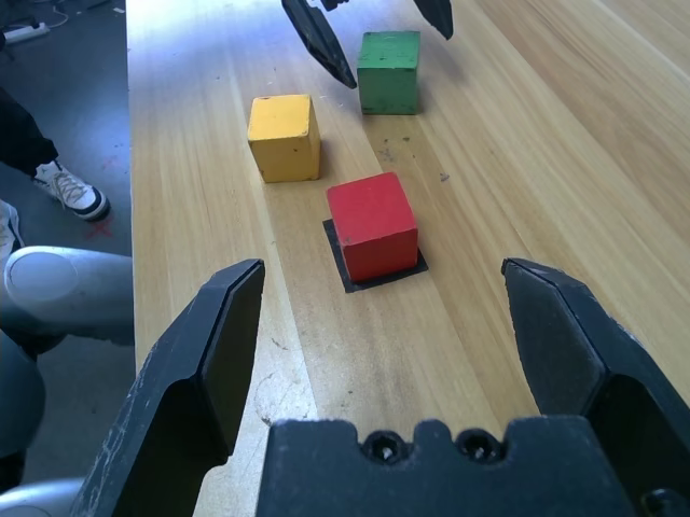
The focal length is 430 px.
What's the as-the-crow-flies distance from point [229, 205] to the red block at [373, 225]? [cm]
11.7 centimeters.
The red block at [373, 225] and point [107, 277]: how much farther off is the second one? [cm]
24.6 centimeters.
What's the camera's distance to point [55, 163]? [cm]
138.1 centimeters.
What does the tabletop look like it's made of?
Wood, or a wood-look laminate
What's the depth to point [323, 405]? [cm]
21.4 centimeters.
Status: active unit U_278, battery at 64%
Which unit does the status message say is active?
U_278
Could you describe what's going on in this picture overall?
A dark gripper is open over a light wooden table holding a red, a yellow and a green block, with the red one resting on a flat black square. Another dark gripper reaches in at the top near the green block. On the left, part of a grey robot arm and someone's shoes can be seen beyond the table's edge.
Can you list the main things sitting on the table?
Three coloured blocks and a flat black square
